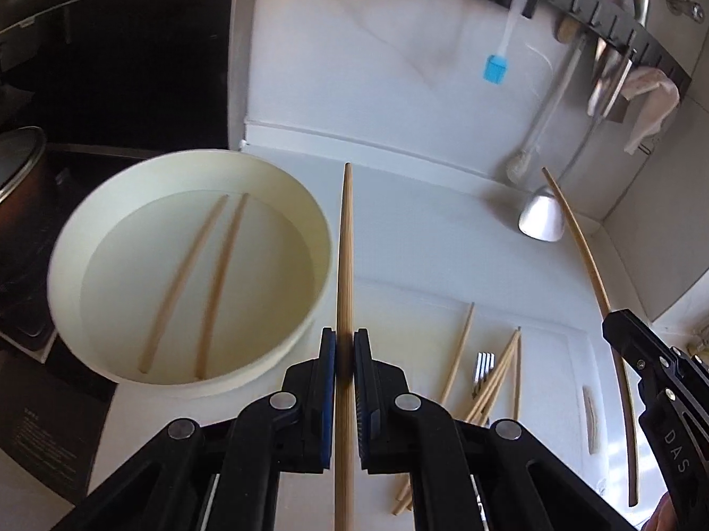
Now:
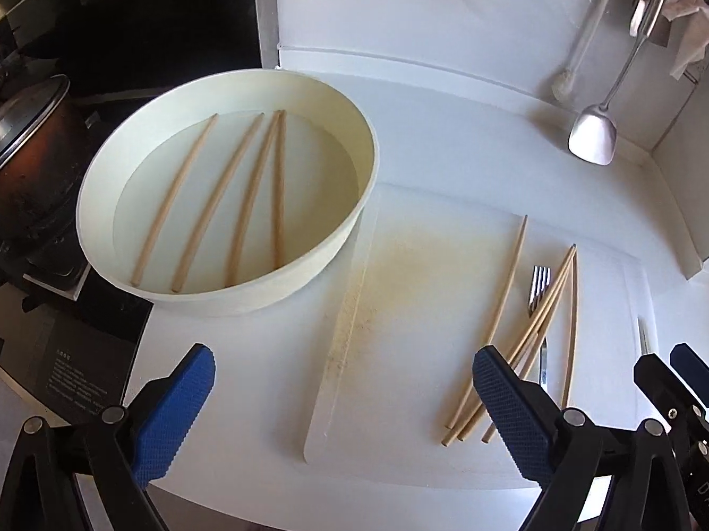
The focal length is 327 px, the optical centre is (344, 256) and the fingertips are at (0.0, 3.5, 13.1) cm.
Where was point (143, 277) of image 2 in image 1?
[110, 356]
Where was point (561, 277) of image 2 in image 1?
[504, 361]
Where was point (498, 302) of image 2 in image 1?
[443, 388]
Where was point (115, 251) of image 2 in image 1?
[83, 325]
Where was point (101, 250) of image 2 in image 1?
[70, 324]
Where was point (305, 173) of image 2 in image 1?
[267, 263]
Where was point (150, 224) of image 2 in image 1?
[116, 301]
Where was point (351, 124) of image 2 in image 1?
[310, 217]
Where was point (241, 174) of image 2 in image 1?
[207, 256]
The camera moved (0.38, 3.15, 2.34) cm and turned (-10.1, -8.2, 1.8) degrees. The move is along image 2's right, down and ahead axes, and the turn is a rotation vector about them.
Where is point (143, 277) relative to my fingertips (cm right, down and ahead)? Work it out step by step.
Same point in image 1: (110, 356)
Lens distortion: too large to triangulate
Depth: about 25.0 cm
Right of the camera: about -17.9 cm
Down from the camera: about 1.9 cm
Offset = (right, down, depth) - fingertips = (-17.9, 1.9, 25.0) - (0.0, 3.5, 13.1) = (-17.9, -1.6, 11.9) cm
If I closed now, would that point be between the fingertips? no
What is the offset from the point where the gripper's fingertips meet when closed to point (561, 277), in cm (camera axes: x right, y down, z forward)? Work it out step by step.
Same point in image 1: (504, 361)
Lens distortion: too large to triangulate
Depth: about 26.9 cm
Right of the camera: about 21.3 cm
Down from the camera: about 2.1 cm
Offset = (right, down, depth) - fingertips = (21.3, 2.1, 26.9) - (0.0, 3.5, 13.1) = (21.3, -1.4, 13.8) cm
If I closed now, would that point be between the fingertips? no
